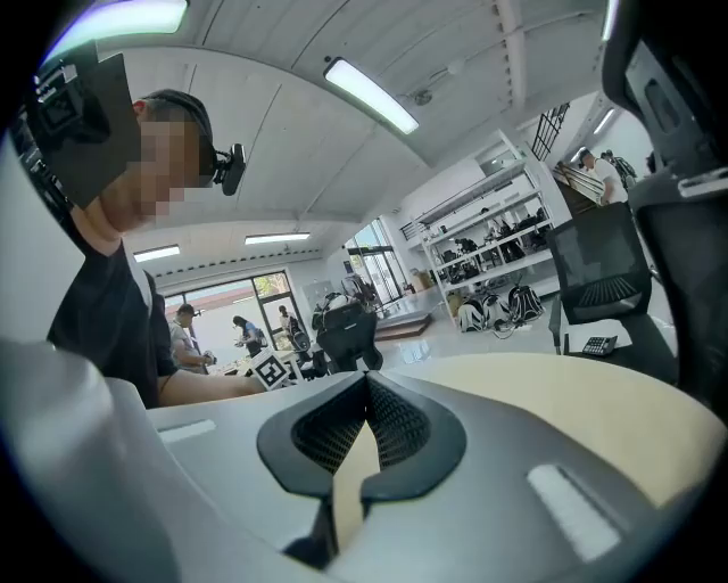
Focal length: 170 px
The point at (229, 240) — depth? Measure in m.

2.64

Need depth of the point at (347, 205) from the camera. Measure in m.

3.32

Depth reading at the point at (358, 337)? Measure in m.

1.33

Find out if the point at (427, 221) is farther than 2 m from the camera
True or false?

true

How far is the point at (455, 296) from where the picture was taken? Measure in m.

2.45

Which sits closer to the camera, the point at (400, 345) or the point at (349, 226), in this frame?

point at (400, 345)

Let me check the distance from the point at (347, 205) to the point at (358, 337). Measure in m.

2.91

